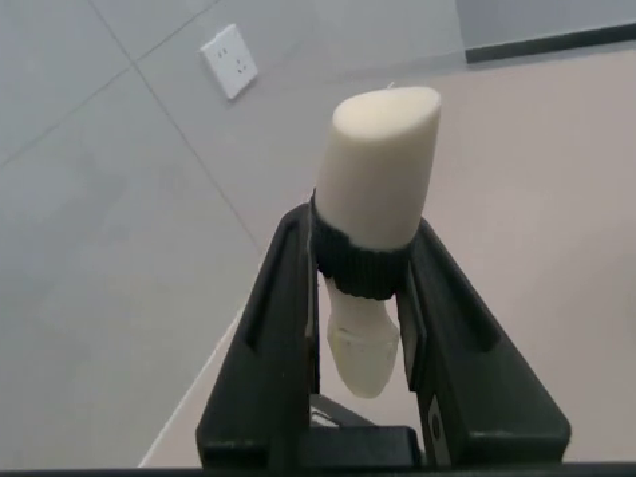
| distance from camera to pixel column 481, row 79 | 101.5 cm. |
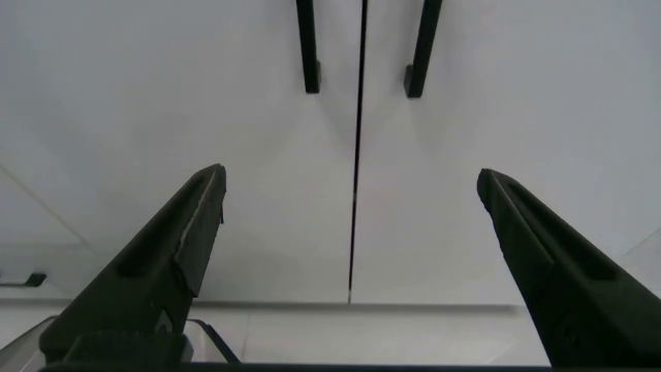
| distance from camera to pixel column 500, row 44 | 24.6 cm. |
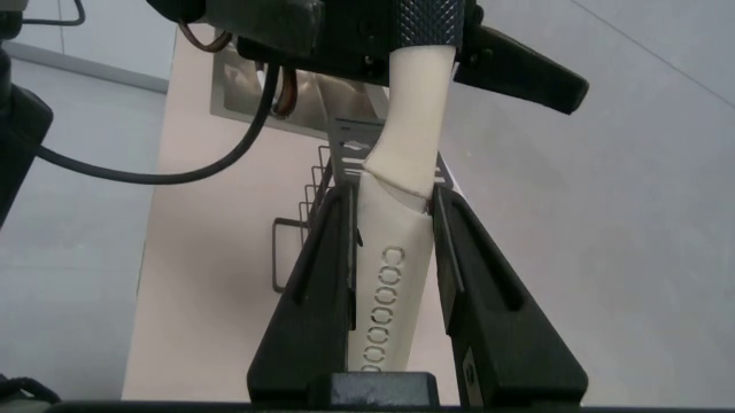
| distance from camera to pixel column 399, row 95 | 11.4 cm. |
